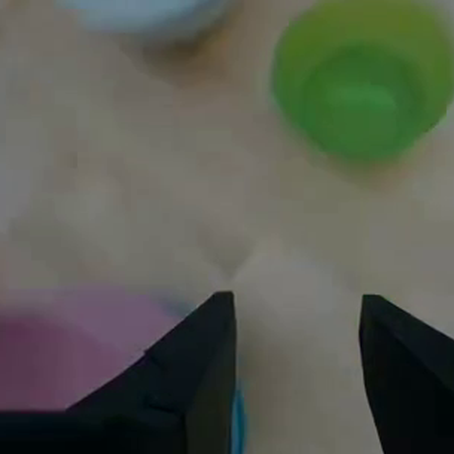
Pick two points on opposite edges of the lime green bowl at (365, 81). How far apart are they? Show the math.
Real span ≈ 11.8 cm
Edges: (304, 132), (431, 5)
Span in the image = √((431 − 304)² + (132 − 5)²) = 180 px
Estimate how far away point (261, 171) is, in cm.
36.3
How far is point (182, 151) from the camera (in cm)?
37.7
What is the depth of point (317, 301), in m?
0.339
